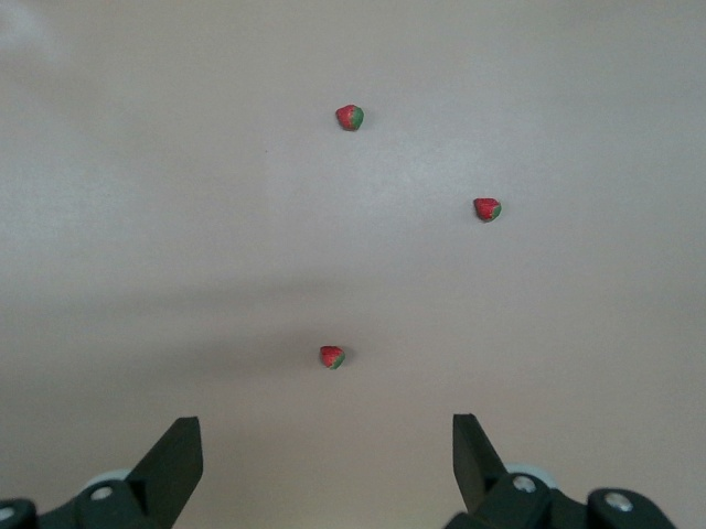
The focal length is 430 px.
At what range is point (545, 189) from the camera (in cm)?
60.8

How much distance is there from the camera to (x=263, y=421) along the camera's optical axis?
0.654m

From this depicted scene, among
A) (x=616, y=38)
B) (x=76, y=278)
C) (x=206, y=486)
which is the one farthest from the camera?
(x=206, y=486)

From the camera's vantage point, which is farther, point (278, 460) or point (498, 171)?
point (278, 460)

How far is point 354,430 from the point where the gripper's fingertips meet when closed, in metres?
0.530

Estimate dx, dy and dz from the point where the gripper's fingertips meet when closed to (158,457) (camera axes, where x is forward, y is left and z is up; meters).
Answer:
(-0.044, 0.045, 0.005)

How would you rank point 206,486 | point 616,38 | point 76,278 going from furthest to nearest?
point 206,486 → point 76,278 → point 616,38

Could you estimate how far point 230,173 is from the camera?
606 millimetres

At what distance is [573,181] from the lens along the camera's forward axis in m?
0.607

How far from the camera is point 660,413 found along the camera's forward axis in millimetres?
651

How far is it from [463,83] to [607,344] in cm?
43.9

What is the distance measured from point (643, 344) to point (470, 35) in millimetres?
518

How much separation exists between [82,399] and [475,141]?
701mm

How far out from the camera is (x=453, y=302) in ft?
2.067

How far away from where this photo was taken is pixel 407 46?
0.584 metres

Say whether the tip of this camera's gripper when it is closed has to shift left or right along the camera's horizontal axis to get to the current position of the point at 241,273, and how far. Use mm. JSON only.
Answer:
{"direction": "left", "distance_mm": 157}

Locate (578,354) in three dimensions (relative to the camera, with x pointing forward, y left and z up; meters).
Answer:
(0.640, -0.336, -0.133)

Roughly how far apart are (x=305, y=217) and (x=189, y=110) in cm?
22.0

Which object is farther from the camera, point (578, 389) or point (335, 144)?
point (578, 389)

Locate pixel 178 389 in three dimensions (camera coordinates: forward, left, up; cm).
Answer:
(64.6, 27.0, -18.8)

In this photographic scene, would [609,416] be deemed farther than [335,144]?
Yes

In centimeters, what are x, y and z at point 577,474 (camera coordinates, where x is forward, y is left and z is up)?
(66.4, -34.8, -32.8)

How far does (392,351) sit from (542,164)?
0.346 meters

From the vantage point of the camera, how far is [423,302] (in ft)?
2.068

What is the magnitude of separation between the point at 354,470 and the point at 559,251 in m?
0.455

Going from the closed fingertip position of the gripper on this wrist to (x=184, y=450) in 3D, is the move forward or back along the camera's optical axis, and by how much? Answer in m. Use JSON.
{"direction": "back", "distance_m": 0.028}

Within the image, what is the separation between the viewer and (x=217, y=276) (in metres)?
0.625
